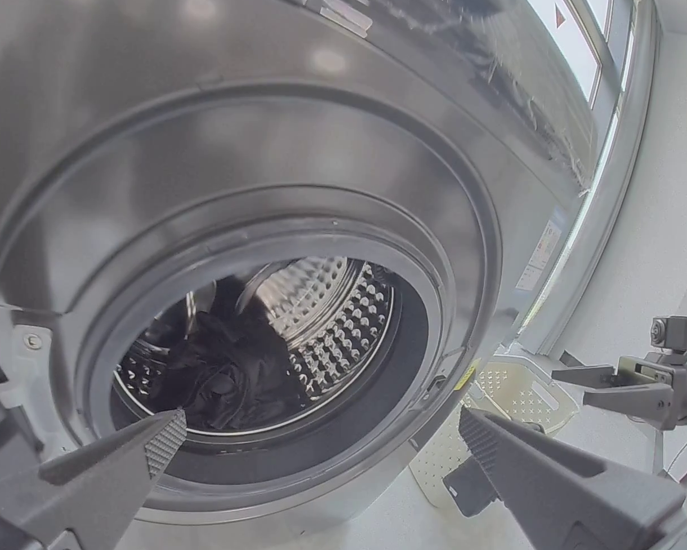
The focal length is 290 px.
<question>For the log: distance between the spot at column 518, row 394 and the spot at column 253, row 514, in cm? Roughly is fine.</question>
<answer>About 85 cm.</answer>
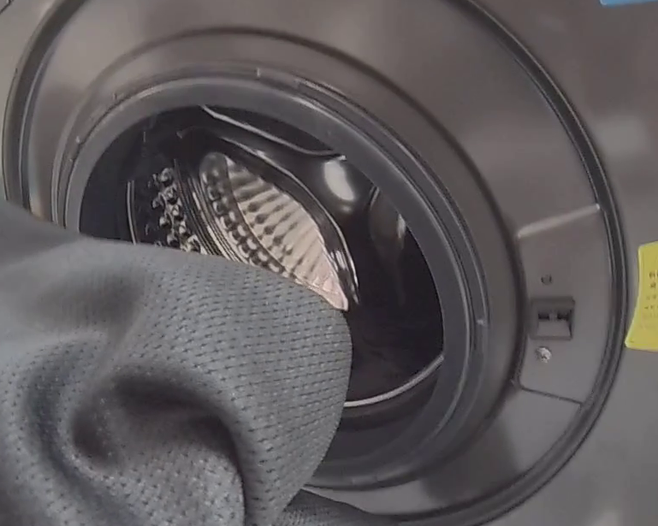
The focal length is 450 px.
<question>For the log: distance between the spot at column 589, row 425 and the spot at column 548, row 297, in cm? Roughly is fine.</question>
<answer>About 8 cm.</answer>
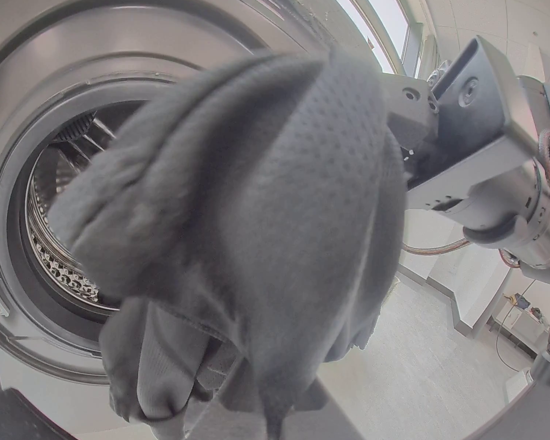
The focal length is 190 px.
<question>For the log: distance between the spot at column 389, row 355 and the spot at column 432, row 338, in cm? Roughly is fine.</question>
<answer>About 54 cm.</answer>
